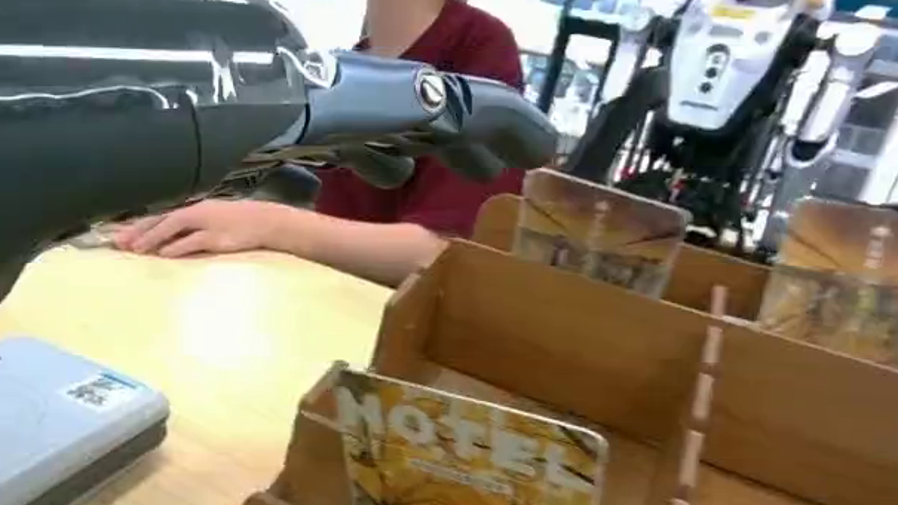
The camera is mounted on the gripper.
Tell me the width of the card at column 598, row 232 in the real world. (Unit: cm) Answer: 3.2 cm
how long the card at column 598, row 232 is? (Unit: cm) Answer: 5.3 cm
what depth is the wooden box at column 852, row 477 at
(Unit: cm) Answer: 20.3 cm
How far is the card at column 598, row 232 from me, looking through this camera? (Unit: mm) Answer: 217 mm
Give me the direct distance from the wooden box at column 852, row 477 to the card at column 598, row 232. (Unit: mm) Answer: 113 mm
